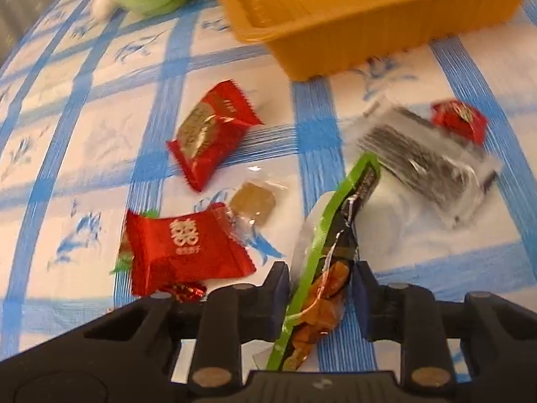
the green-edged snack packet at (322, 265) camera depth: 14.7 centimeters.
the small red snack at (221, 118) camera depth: 21.5 centimeters.
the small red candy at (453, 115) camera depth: 22.0 centimeters.
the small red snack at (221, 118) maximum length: 6.1 centimeters.
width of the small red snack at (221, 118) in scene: 3.6 centimeters.
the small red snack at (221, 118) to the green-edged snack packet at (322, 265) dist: 11.5 centimeters.
